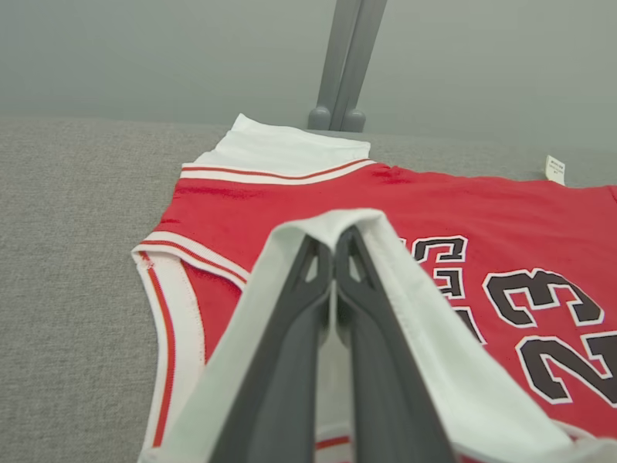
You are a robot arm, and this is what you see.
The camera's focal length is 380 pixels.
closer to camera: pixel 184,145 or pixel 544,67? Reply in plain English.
It looks like pixel 184,145 is nearer.
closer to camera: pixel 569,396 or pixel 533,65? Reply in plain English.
It looks like pixel 569,396 is nearer.
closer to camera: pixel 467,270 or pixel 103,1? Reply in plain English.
It looks like pixel 467,270 is nearer.
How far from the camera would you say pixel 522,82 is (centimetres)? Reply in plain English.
I'd say 69.0 cm.
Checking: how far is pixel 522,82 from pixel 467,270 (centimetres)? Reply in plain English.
It comes to 61.4 cm.
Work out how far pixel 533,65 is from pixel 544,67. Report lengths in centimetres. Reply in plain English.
Approximately 2.6 cm.
